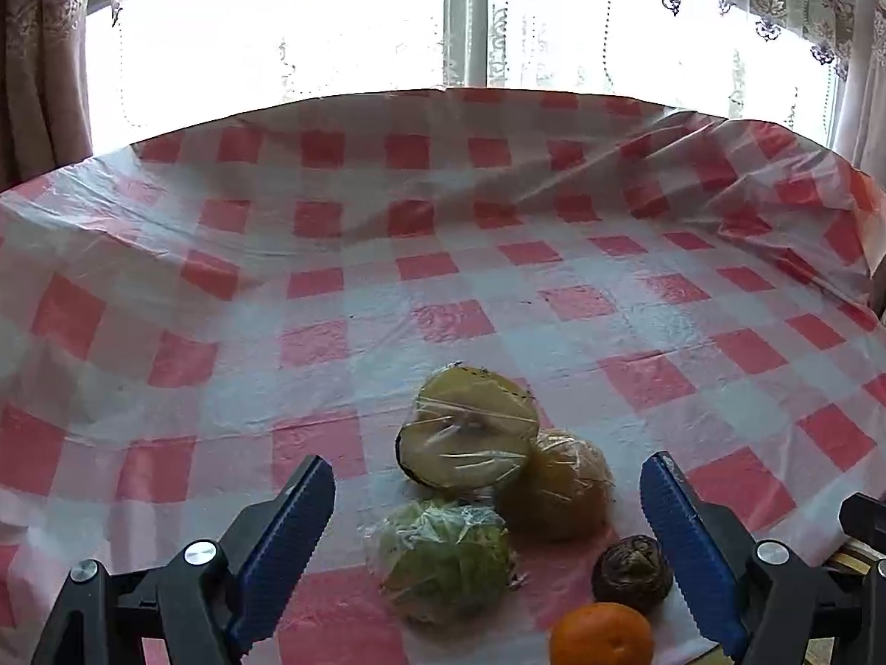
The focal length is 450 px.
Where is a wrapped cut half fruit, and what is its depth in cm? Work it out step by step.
Pixel: (468, 439)
Edges: (441, 493), (497, 373)
Size in pixels = sqrt((497 - 441)^2 + (493 - 373)^2) = 132 px
Real size ≈ 6.2 cm
Depth = focal length * real size / size in pixels = 450 * 6.2 / 132 = 21.1 cm
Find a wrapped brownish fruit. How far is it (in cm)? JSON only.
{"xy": [560, 486], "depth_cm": 20.1}
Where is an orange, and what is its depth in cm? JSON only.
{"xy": [599, 649], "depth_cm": 13.3}
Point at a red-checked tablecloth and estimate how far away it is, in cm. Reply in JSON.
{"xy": [456, 265], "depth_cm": 45.0}
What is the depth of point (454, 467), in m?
0.195
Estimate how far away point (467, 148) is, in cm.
57.5
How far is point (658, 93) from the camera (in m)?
0.708
